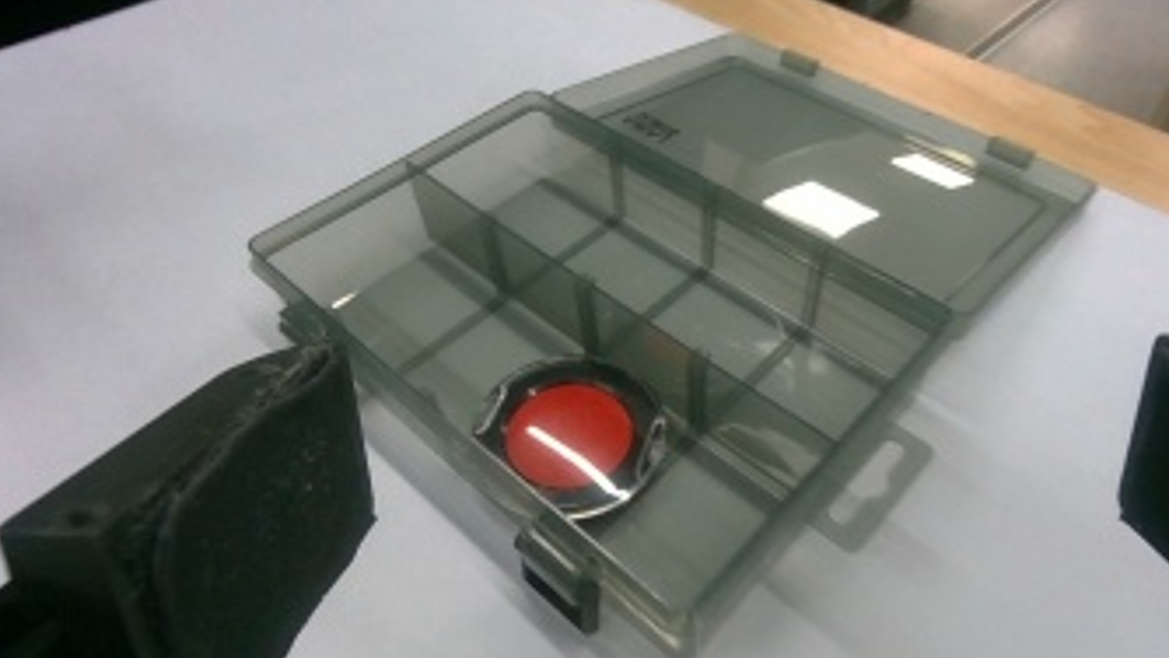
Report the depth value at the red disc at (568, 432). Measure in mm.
246mm
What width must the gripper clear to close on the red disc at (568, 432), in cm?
4.0cm
